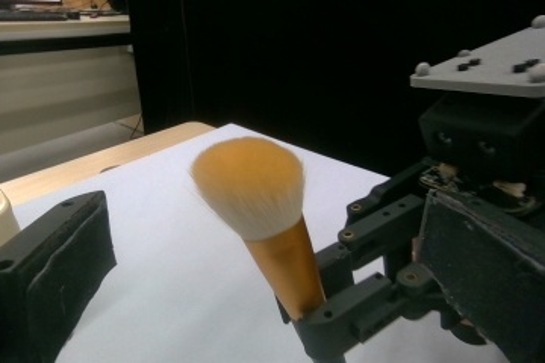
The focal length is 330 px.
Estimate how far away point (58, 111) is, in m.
1.49
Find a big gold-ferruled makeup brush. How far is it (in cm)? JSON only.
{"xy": [247, 171], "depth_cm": 10.1}
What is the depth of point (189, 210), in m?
0.39
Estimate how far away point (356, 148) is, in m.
1.08
